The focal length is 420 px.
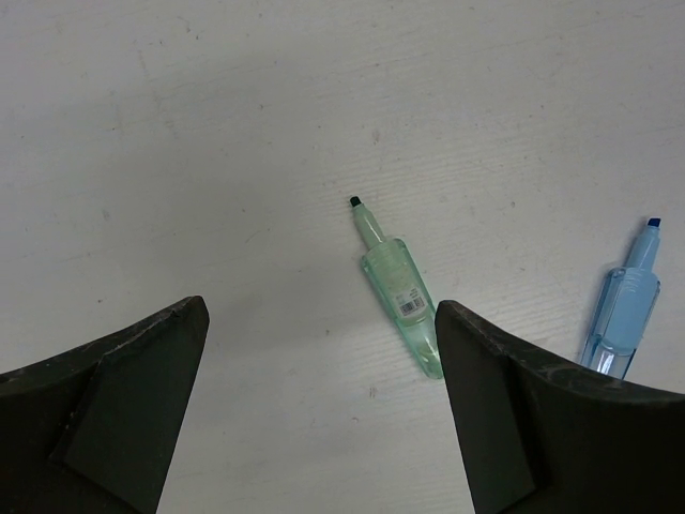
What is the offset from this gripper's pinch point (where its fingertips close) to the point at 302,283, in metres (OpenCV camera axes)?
(-0.014, -0.004, 0.100)

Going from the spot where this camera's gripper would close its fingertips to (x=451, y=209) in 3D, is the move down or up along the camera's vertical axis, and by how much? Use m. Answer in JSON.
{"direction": "up", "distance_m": 0.047}

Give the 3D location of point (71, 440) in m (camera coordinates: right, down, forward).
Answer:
(-0.048, 0.033, 0.076)

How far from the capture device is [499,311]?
0.248 m

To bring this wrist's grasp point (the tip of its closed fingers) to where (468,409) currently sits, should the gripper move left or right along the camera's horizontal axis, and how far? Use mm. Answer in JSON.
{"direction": "right", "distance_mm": 42}

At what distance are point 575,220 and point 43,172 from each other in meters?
0.319

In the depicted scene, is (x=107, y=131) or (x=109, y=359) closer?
(x=109, y=359)

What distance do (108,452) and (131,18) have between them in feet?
0.831

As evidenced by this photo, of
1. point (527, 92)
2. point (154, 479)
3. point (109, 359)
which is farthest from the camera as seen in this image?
point (527, 92)

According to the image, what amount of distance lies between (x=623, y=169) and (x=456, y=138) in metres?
0.099

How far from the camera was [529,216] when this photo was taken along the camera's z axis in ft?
0.805

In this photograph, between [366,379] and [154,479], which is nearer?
[154,479]

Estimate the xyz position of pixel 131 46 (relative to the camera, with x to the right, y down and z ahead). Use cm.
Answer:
(-12.1, -12.7, 24.7)

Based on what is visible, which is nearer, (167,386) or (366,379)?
(167,386)

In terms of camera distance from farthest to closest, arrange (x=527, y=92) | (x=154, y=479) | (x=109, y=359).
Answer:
1. (x=527, y=92)
2. (x=154, y=479)
3. (x=109, y=359)

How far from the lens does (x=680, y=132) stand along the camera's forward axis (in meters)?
0.242

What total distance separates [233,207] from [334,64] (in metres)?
0.102

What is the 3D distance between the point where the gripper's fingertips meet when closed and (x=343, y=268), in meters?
0.101

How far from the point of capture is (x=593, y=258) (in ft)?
0.804

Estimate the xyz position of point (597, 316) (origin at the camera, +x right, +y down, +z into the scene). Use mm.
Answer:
(153, 32, 242)

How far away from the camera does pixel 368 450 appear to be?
0.252 metres

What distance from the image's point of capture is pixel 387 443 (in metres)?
0.252

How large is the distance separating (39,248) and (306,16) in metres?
0.212

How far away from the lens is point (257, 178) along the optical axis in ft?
0.814

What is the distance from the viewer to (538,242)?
0.806 feet

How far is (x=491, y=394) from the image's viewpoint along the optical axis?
3.81 inches

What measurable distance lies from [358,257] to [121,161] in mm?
153
